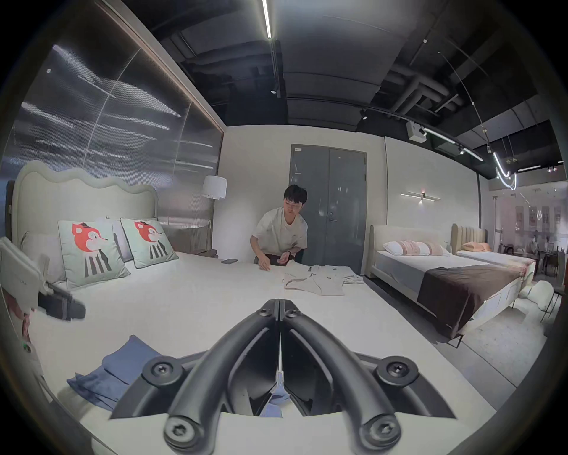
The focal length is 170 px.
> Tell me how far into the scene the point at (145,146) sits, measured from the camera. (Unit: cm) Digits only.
120.4
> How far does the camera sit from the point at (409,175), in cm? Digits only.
267.6
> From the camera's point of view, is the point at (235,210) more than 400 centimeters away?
No
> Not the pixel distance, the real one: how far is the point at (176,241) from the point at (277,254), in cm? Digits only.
140.1
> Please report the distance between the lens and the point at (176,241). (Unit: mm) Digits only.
1943
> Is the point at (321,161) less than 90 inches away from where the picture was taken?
No
